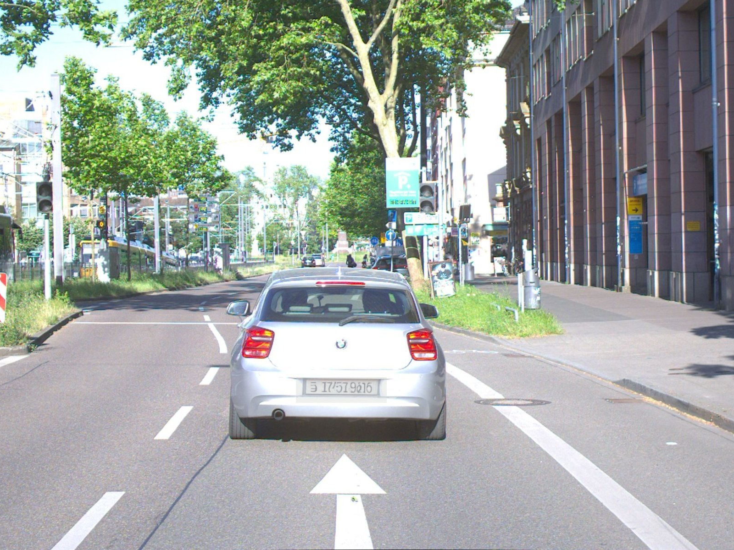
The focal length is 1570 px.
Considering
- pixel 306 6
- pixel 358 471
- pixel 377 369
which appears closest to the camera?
pixel 358 471

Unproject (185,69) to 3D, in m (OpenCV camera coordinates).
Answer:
(-5.54, -6.23, 48.06)

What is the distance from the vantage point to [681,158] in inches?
1691

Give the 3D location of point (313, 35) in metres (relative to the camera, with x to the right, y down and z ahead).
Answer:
(-1.77, -7.81, 51.51)

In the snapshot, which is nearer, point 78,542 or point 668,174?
point 78,542

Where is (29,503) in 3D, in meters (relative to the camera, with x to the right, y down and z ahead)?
(-2.08, 1.40, 9.70)

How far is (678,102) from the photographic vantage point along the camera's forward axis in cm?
4294

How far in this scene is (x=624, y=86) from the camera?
178 ft

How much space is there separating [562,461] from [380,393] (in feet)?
4.81

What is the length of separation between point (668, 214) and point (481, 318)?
1355 cm

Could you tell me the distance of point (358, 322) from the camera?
11920 millimetres

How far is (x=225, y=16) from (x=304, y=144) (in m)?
20.1

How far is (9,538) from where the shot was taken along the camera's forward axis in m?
8.45

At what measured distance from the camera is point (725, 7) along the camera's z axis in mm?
33977

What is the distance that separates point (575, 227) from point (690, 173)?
2967 centimetres

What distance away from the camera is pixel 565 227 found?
7295 centimetres

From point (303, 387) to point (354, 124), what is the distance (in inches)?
2464

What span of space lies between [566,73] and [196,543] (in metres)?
62.7

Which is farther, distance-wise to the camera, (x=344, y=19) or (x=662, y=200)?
(x=344, y=19)

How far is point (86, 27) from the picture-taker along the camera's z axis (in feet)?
101

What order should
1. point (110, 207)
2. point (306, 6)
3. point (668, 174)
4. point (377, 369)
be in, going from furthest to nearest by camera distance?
point (110, 207)
point (306, 6)
point (668, 174)
point (377, 369)

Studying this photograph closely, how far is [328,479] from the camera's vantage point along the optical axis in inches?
424

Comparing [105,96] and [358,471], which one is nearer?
[358,471]
